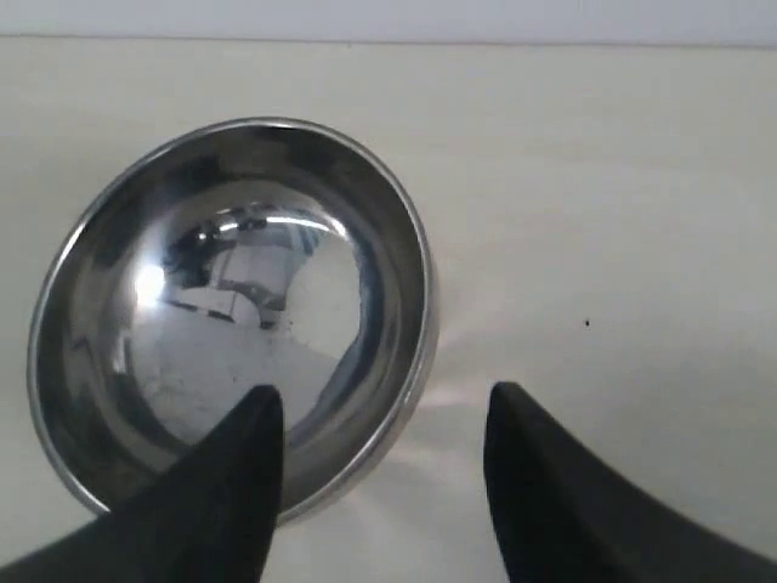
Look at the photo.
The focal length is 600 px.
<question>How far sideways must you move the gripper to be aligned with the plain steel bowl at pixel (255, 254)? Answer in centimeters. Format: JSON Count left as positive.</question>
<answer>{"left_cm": 4.6}</answer>
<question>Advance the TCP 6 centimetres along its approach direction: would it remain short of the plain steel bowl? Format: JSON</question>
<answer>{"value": true}</answer>
